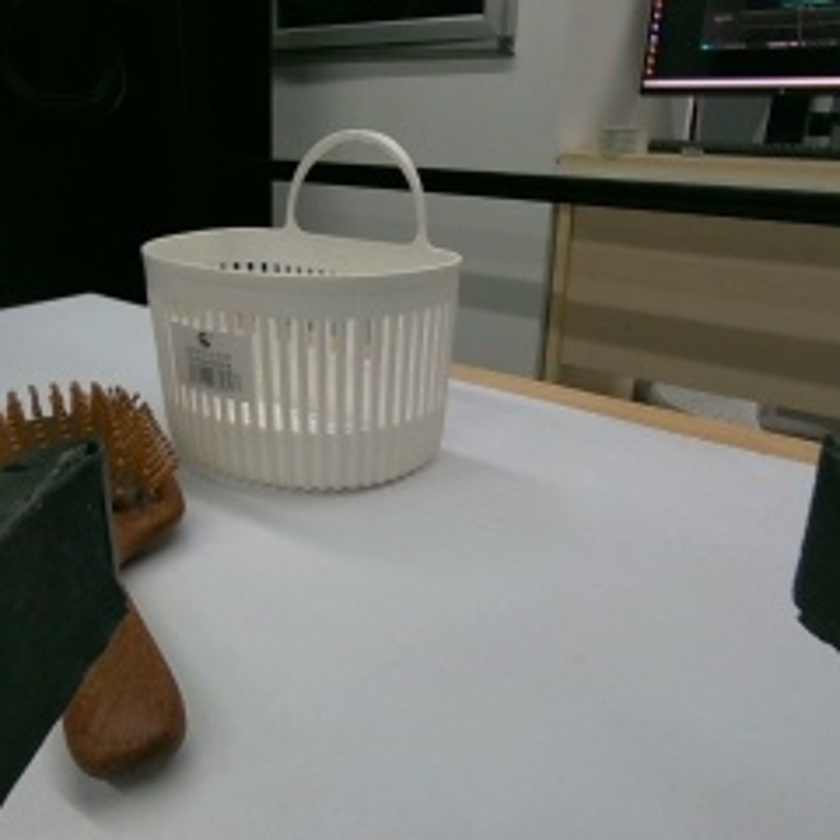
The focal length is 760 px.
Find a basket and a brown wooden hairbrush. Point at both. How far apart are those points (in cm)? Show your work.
Basket: at (302, 316), depth: about 31.5 cm
Brown wooden hairbrush: at (127, 712), depth: about 19.1 cm
Gap in the image plane: about 12.1 cm
Depth gap = 31.5 - 19.1 = 12.4 cm
Distance = sqrt(gap in the image plane^2 + depth gap^2) = sqrt(12.1^2 + 12.4^2) = 17.3 cm
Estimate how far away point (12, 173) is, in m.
1.17
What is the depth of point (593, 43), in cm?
147.0
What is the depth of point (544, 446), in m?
0.41
